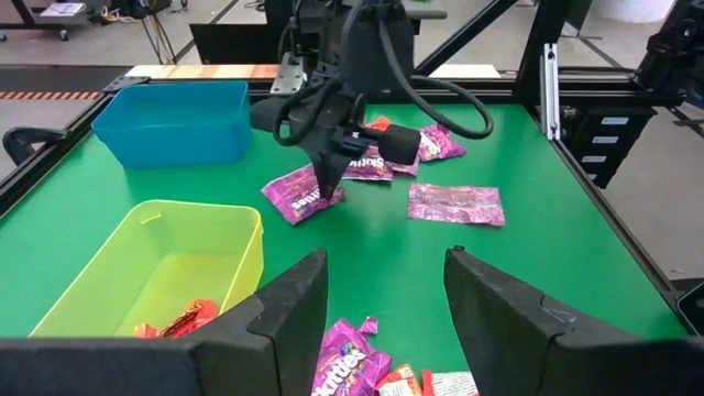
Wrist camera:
Between the yellow-green bin at 179,254 and the magenta packet at 292,191, the one closer to the camera is the yellow-green bin.
The depth of the reddish-pink packet at 468,205 is 43 centimetres.
The overall length of the reddish-pink packet at 468,205 works out to 11 centimetres.
